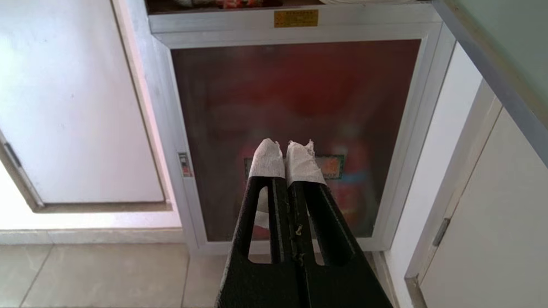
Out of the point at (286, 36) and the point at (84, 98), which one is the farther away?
the point at (84, 98)
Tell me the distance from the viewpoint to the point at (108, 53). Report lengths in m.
about 1.025 m
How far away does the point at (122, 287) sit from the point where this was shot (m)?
about 1.314 m
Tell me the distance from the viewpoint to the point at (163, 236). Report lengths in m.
about 1.470 m
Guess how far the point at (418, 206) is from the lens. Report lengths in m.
about 1.025 m
